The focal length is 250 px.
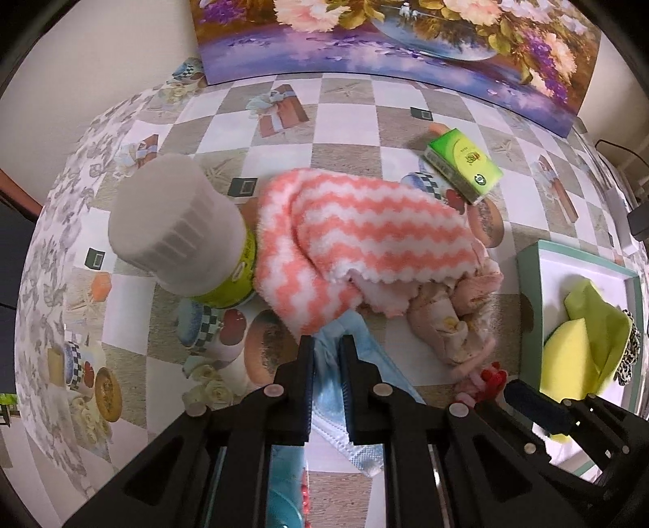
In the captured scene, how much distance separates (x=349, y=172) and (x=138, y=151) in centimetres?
25.4

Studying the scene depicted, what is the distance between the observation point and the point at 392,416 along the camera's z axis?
0.066m

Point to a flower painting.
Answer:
(406, 41)

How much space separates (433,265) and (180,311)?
0.597ft

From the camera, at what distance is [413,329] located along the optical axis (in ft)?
0.516

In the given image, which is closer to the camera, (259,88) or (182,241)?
(182,241)

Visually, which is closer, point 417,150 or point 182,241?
point 182,241

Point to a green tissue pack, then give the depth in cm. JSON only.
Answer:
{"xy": [463, 163], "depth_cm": 16.7}

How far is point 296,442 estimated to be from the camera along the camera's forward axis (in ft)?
0.214

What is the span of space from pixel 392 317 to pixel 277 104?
0.248m

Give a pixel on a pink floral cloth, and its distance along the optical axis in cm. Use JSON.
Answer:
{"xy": [450, 325], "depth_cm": 13.6}

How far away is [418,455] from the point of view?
0.161 feet

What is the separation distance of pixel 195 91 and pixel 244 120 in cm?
14.8

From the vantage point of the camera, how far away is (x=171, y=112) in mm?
232

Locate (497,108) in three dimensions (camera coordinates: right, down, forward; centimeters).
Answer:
(24.5, -24.1, 22.3)

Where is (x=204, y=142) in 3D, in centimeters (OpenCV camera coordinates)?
(-12.7, -14.5, 21.4)

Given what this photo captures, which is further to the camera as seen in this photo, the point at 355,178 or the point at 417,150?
the point at 417,150

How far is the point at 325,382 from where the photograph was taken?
0.114m

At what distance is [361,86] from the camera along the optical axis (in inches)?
9.00

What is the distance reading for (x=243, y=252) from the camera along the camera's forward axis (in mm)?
122

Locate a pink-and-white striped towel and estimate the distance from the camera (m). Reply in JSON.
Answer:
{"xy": [357, 240], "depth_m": 0.136}

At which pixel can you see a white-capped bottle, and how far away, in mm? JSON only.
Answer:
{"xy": [183, 236], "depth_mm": 79}
